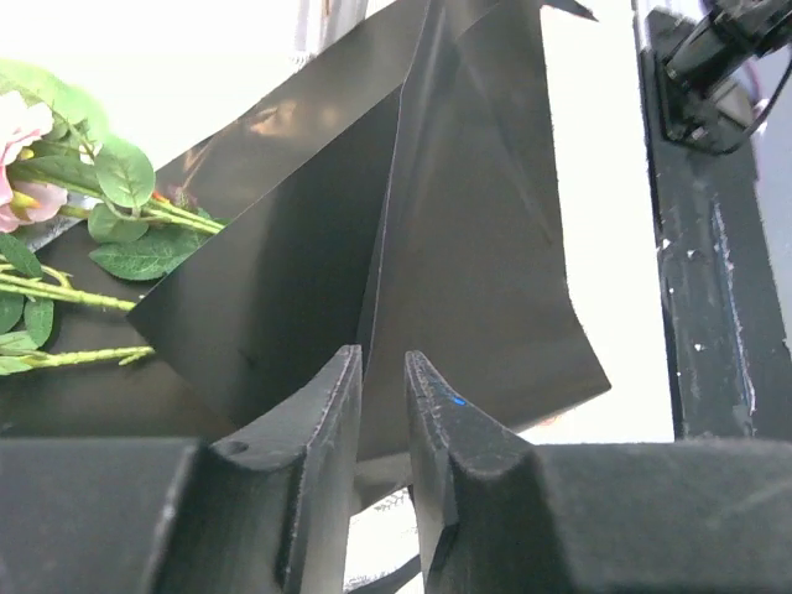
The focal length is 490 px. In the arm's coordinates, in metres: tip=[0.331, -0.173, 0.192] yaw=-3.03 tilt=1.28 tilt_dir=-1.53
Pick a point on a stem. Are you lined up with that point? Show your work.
Stem: pixel (47, 293)
Going straight down, the gripper lands at: (319, 431)
Gap right in the picture ≈ -0.163 m
Gap up in the picture ≈ 0.067 m
Picture right, in the arm's axes = (cos(yaw), sin(yaw)) = (cos(-3.03), sin(-3.03)) = (-0.994, -0.111)
Picture up, in the arm's axes = (-sin(yaw), cos(yaw)) = (0.111, -0.994)
Move = gap right * picture right + gap up * picture up = -0.163 * (-0.994, -0.111) + 0.067 * (0.111, -0.994) = (0.169, -0.049) m
New position = tip + move = (0.331, -0.173) + (0.169, -0.049) = (0.500, -0.222) m
Length of the move = sqrt(0.169^2 + (-0.049)^2) = 0.176 m
Lined up (within 0.02 m)? 0.176 >= 0.02, so no
